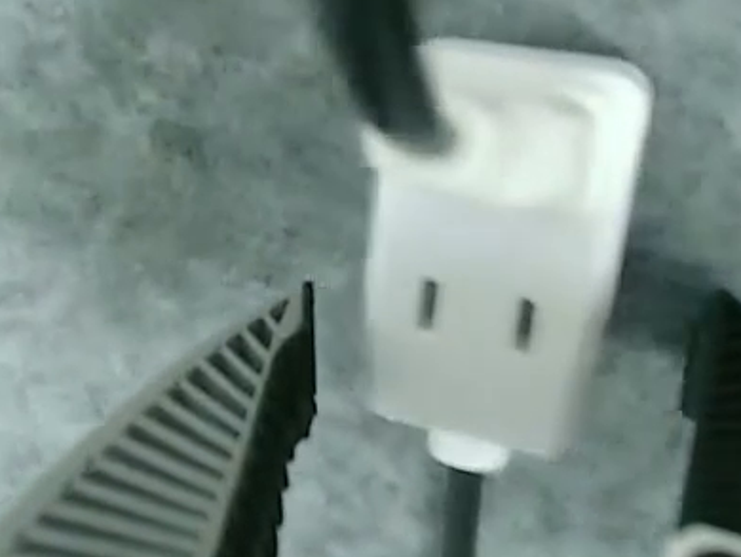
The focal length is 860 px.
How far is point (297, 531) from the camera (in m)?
0.140
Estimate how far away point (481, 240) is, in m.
0.102
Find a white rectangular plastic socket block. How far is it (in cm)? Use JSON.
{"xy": [494, 251], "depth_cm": 10.3}
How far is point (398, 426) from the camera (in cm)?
12.9
